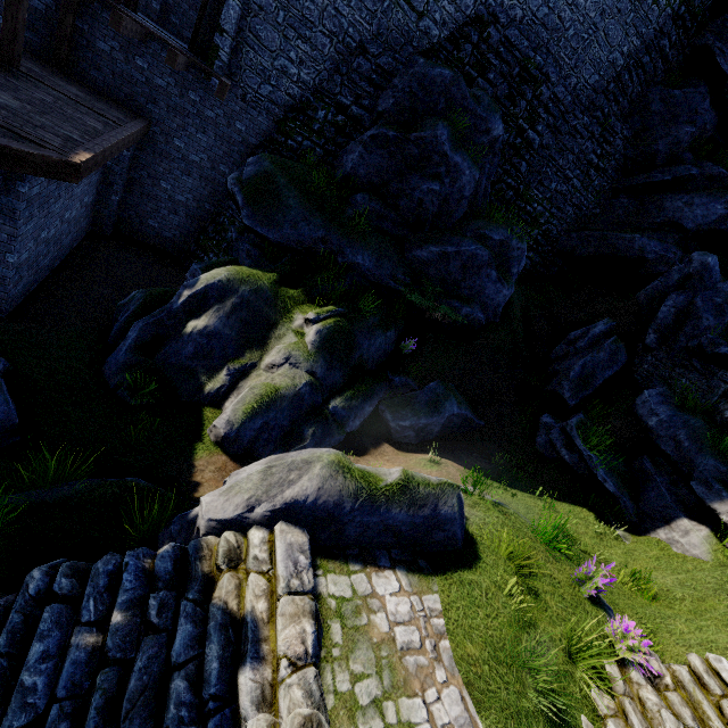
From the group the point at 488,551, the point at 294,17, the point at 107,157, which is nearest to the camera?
the point at 488,551

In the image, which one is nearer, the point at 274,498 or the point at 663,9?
the point at 274,498

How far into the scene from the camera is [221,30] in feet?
35.3

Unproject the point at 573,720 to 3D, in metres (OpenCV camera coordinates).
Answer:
(2.63, 4.47, 4.57)

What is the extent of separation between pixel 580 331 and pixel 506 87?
31.4 ft

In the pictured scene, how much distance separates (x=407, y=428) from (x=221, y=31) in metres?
12.9

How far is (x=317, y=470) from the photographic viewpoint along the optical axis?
462cm

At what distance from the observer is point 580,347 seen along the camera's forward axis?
13.9m

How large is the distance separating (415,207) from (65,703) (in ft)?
40.5

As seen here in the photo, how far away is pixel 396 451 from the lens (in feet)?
33.6

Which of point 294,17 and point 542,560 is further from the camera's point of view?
point 294,17

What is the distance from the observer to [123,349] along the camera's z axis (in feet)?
25.8

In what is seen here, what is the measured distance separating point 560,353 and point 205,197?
14915mm

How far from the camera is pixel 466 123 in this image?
1188cm

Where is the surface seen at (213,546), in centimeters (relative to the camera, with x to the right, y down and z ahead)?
(-181, 220, 438)

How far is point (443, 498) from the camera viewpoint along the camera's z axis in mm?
5348

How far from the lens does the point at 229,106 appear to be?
39.3ft

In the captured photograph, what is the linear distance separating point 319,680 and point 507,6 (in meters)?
18.4

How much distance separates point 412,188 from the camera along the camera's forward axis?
11.2 m

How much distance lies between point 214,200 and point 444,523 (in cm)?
1355

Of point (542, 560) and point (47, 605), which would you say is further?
point (542, 560)

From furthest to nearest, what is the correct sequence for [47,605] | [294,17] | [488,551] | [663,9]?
[663,9], [294,17], [488,551], [47,605]

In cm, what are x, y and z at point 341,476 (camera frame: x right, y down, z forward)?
(-29, 146, 473)
